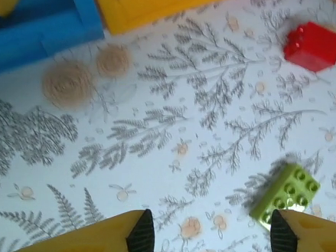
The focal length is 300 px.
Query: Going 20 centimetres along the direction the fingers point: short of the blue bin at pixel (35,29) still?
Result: no
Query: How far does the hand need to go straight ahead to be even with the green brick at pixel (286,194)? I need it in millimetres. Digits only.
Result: 139
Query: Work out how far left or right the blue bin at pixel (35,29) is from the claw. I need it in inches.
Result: 4.5 to the left
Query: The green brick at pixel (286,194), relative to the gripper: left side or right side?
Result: right
